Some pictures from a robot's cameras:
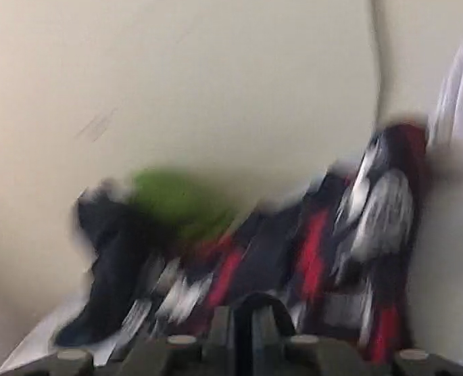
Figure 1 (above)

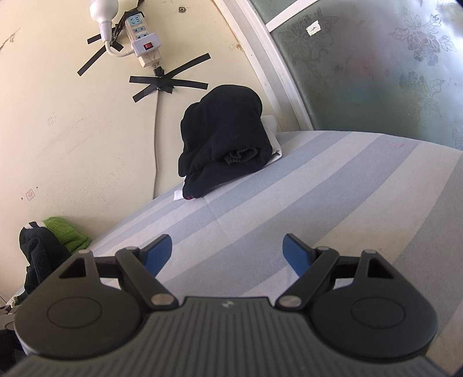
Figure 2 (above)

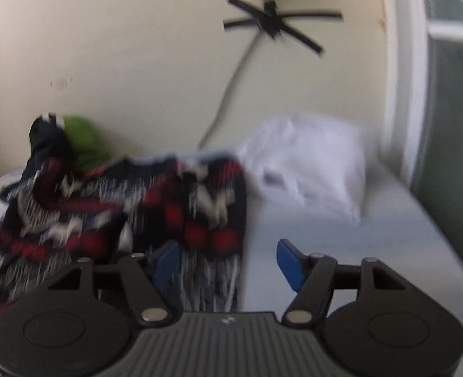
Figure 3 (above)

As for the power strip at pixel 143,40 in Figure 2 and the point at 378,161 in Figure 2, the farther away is the power strip at pixel 143,40 in Figure 2.
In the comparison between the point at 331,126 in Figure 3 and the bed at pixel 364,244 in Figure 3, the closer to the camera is the bed at pixel 364,244 in Figure 3.
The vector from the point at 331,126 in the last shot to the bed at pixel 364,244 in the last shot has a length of 203 millimetres.
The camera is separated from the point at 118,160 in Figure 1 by 587 millimetres.
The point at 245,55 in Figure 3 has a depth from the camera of 394 millimetres.
